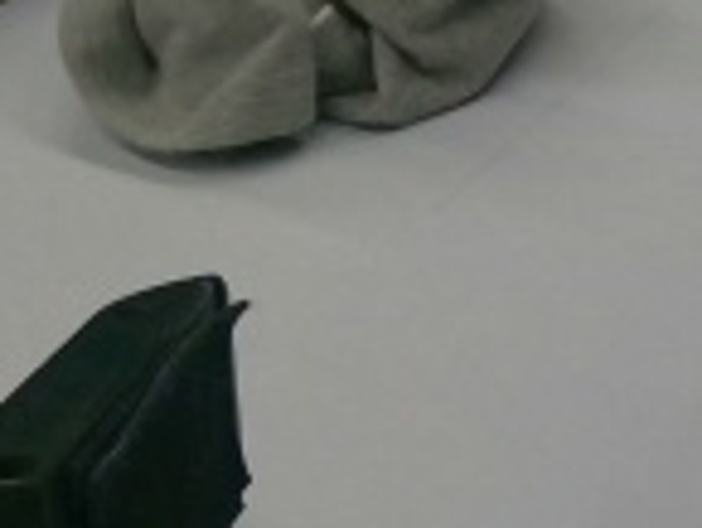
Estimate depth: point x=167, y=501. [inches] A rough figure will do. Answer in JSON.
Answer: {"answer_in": 3}
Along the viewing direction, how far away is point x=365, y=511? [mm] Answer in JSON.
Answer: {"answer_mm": 213}
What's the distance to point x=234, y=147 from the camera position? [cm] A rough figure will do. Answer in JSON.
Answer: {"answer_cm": 34}
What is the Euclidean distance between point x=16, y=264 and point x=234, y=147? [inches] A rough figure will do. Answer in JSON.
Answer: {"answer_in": 3}
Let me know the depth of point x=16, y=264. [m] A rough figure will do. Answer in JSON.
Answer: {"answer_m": 0.31}
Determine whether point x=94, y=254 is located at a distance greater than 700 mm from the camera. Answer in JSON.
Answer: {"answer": false}
